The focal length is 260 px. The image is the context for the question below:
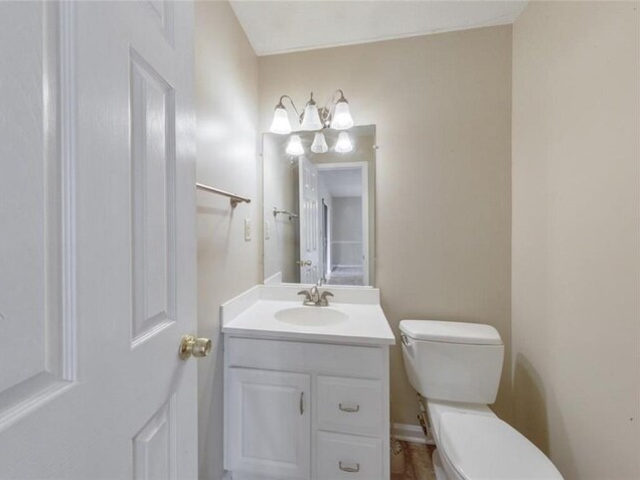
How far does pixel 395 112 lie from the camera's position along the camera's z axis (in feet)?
5.05

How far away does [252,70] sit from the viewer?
5.14 ft

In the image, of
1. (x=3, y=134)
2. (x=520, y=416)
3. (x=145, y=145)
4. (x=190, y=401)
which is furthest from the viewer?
(x=520, y=416)

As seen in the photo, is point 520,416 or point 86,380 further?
point 520,416

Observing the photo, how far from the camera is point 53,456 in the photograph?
1.03ft

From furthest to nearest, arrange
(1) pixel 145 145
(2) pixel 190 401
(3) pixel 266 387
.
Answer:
(3) pixel 266 387 > (2) pixel 190 401 > (1) pixel 145 145

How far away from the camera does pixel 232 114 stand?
1.31 m

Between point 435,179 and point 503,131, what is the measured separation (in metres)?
0.44

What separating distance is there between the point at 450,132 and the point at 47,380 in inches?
69.6

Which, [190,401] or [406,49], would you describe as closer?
[190,401]

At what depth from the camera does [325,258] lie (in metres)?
1.65

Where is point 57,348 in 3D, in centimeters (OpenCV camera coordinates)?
(-33, 14, 33)

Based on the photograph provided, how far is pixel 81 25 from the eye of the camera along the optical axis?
1.16ft

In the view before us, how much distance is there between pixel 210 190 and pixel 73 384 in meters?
0.78

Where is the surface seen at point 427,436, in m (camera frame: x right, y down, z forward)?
(0.60, 1.11, 1.48)

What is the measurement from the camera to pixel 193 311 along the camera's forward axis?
0.66m

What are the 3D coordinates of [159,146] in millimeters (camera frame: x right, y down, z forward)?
(-325, -189, 529)

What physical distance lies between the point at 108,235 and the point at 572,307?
149 centimetres

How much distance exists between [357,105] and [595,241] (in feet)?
4.18

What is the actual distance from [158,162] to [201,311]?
69 centimetres

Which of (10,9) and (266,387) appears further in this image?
(266,387)

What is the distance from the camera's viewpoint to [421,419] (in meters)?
1.48

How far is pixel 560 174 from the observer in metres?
1.11
